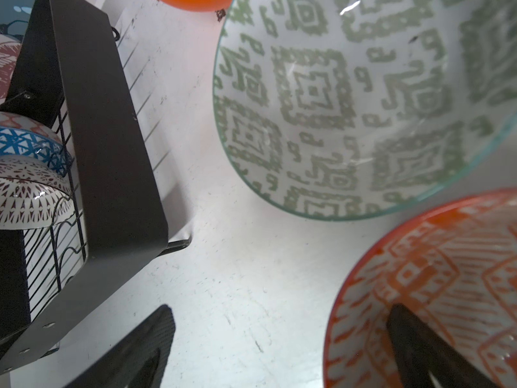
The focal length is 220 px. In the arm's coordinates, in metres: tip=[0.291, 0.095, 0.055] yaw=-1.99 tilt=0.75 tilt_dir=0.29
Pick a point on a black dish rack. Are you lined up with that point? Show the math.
Black dish rack: at (73, 61)
Spot straight below the gripper: (321, 284)
Error right in the image ≈ -0.190 m
Error up in the image ≈ 0.156 m
Image right, in the arm's axes = (cos(yaw), sin(yaw)) = (cos(-1.99), sin(-1.99)) = (-0.407, -0.913)
Image up, in the arm's axes = (-sin(yaw), cos(yaw)) = (0.913, -0.407)
Move = error right × image right + error up × image up = -0.190 × (-0.407, -0.913) + 0.156 × (0.913, -0.407) = (0.220, 0.110) m
Goal = tip + move = (0.291, 0.095) + (0.220, 0.110) = (0.511, 0.205) m
Distance to move = √(0.220² + 0.110²) = 0.246 m
Lined up (within 0.02 m)? 0.246 ≥ 0.02, so no
